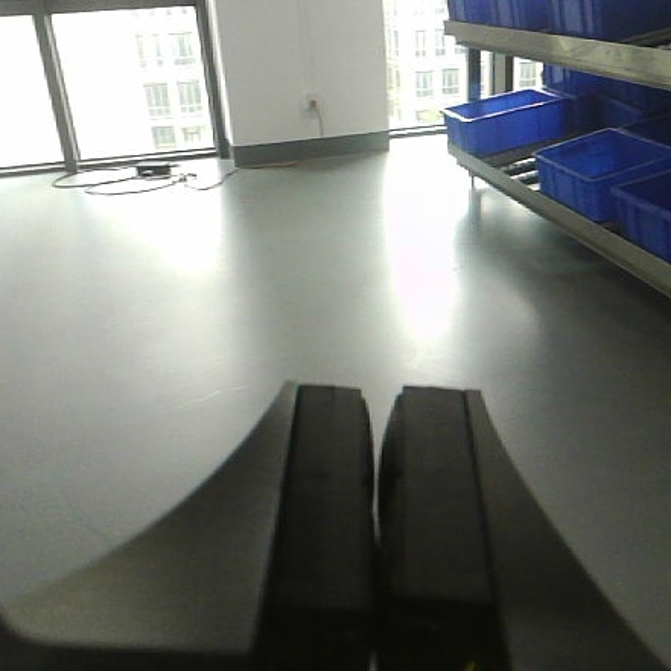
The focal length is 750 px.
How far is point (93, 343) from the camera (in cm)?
218.2
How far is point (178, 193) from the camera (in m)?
3.514
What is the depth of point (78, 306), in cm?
241.4
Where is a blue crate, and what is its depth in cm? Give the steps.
Location: (515, 119)
Opposite edges: (449, 135), (568, 106)
Apparent span = sqrt((568 - 449)**2 + (135 - 106)**2) = 122 px
Actual span ~ 44.7 cm
Depth = focal length * actual span / apparent span = 750 * 44.7 / 122 = 274.8 cm
